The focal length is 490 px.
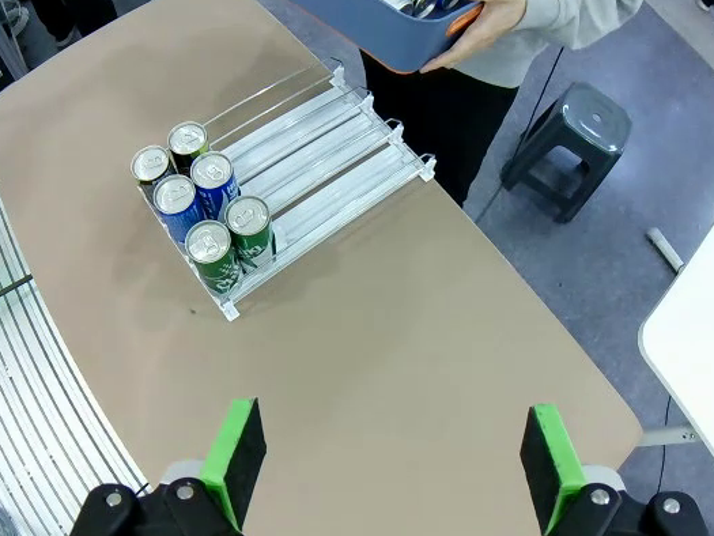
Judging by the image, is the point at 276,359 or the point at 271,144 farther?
the point at 271,144

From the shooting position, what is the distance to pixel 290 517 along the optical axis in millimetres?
564

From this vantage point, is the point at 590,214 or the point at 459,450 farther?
the point at 590,214

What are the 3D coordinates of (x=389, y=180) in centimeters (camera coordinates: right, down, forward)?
(4.9, -13.3, 73.5)

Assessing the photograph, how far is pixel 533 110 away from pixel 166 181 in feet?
5.923

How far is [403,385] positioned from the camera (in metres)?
0.635

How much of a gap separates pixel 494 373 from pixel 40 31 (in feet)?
8.330

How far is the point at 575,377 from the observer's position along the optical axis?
0.658 m

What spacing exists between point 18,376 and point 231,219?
54.0 centimetres

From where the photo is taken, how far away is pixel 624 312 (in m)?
1.687

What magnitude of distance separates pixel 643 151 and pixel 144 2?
2.467 meters

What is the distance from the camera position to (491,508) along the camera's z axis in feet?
1.920

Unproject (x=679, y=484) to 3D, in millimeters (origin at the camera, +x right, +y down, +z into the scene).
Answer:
(1230, 835, 1460)

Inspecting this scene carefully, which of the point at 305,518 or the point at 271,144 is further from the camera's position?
the point at 271,144

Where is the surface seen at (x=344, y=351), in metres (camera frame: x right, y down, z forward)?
(-0.017, 0.111, 0.644)

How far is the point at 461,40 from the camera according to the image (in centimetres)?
52.9

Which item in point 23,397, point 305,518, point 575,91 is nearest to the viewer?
point 305,518

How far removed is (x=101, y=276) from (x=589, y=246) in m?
1.696

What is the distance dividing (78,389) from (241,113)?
1.740 ft

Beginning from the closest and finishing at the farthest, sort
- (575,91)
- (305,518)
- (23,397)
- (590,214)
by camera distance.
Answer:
(305,518) → (23,397) → (575,91) → (590,214)

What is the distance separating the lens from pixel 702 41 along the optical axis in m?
2.392

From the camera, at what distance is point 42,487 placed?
64.4cm

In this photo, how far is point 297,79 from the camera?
792 millimetres
